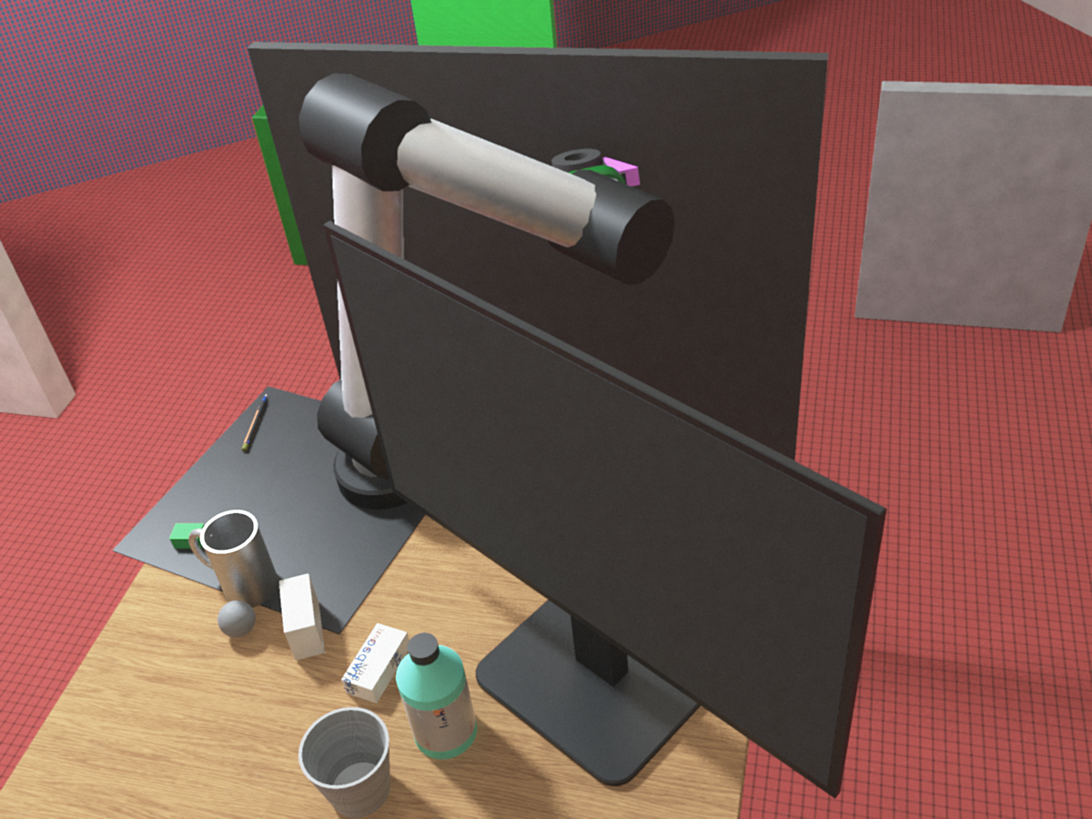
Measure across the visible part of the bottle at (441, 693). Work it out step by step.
True size ≈ 6.5 cm
Endpoints: (403, 703), (467, 687)
Size in the image = √((467 - 403)² + (703 - 687)²) = 66 px
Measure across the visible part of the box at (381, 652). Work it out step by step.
True size ≈ 8.5 cm
Endpoints: (356, 695), (396, 629)
Size in the image = √((396 - 356)² + (695 - 629)²) = 77 px
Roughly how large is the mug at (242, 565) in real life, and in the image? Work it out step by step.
True size ≈ 11.7 cm
Endpoints: (213, 517), (264, 602)
Size in the image = √((264 - 213)² + (602 - 517)²) = 99 px
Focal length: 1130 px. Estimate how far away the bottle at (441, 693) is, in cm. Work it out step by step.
Depth = focal length · true size / size in the image = 1130 · 6.5 / 66 = 111.3 cm
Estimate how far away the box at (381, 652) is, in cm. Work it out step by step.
Depth = focal length · true size / size in the image = 1130 · 8.5 / 77 = 124.7 cm
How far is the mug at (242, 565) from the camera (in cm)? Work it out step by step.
Depth = focal length · true size / size in the image = 1130 · 11.7 / 99 = 133.5 cm
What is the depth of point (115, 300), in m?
3.263
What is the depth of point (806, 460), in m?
2.546
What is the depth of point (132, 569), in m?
2.485
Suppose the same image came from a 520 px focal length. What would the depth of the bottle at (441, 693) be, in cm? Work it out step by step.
Depth = focal length · true size / size in the image = 520 · 6.5 / 66 = 51.2 cm
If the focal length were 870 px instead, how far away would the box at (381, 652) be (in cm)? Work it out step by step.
Depth = focal length · true size / size in the image = 870 · 8.5 / 77 = 96.0 cm
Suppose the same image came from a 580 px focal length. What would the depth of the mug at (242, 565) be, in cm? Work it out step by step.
Depth = focal length · true size / size in the image = 580 · 11.7 / 99 = 68.5 cm
